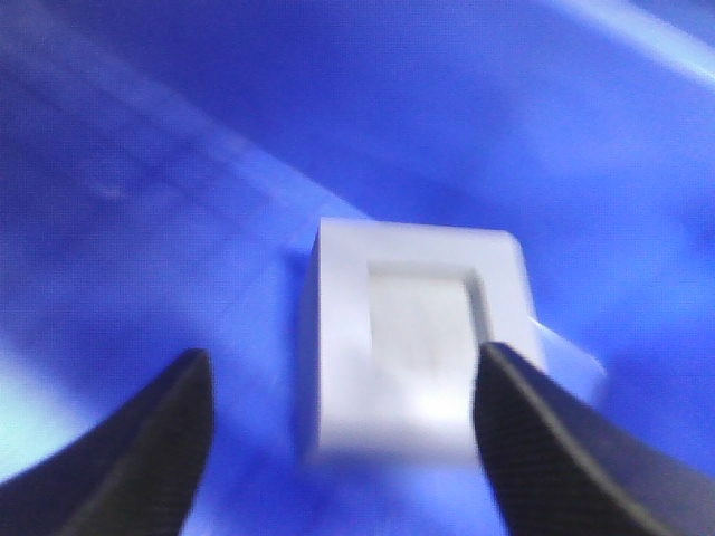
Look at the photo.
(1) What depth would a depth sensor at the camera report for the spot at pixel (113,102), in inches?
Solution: 15.5 in
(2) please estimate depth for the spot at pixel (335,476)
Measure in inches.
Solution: 10.9 in
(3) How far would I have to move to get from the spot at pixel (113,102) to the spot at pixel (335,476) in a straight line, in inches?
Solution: 11.6 in
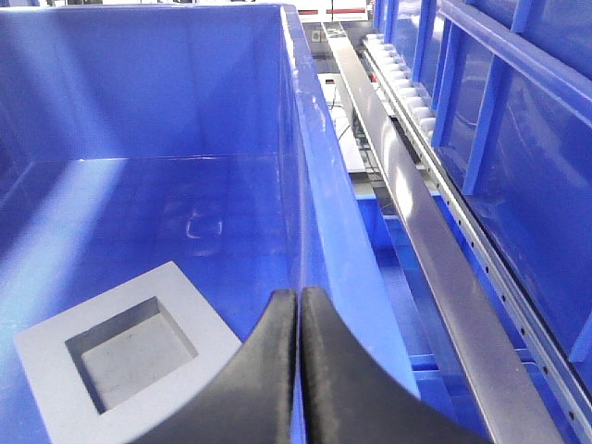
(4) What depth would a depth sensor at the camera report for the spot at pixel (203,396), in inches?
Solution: 2.8 in
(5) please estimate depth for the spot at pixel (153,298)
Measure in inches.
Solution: 10.7 in
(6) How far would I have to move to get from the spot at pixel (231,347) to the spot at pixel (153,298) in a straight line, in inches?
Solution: 2.5 in
